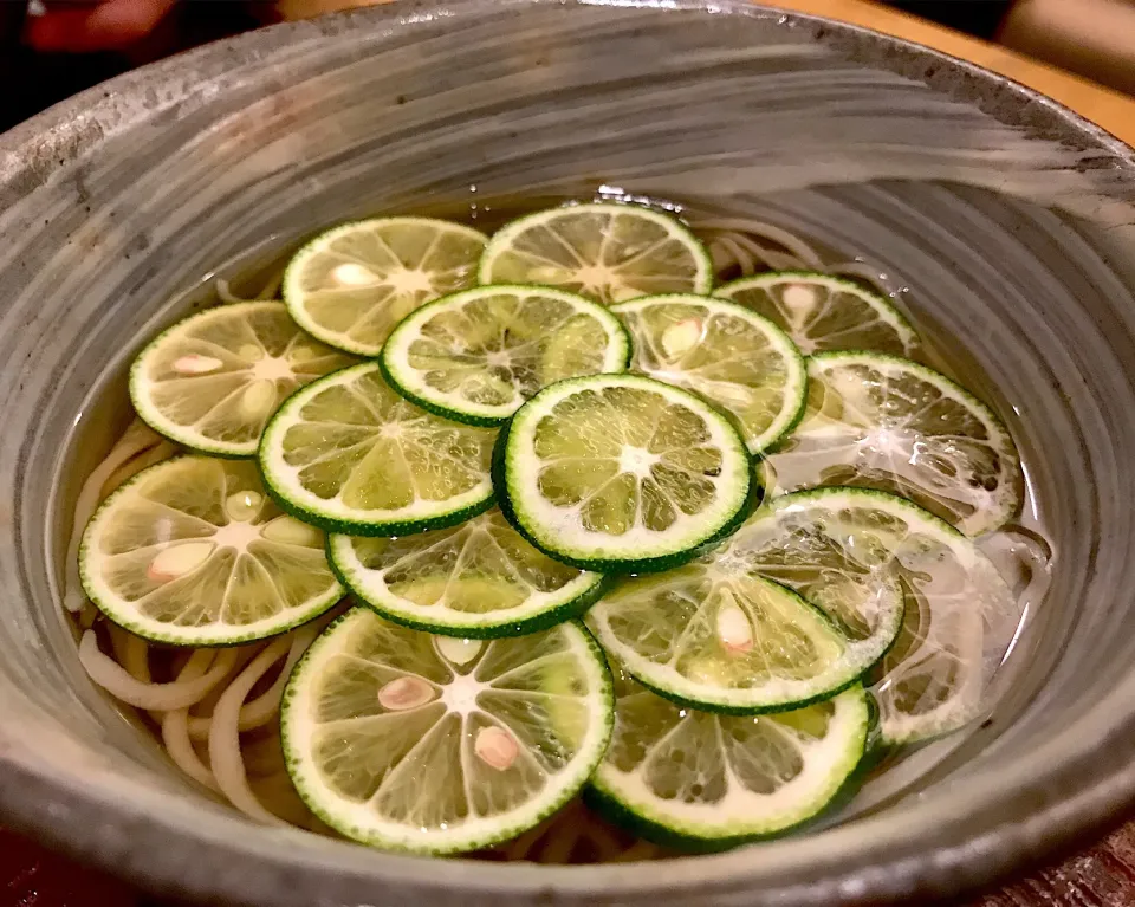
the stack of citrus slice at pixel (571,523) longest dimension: 12.5 centimetres
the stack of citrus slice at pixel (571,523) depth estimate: 18.1 centimetres
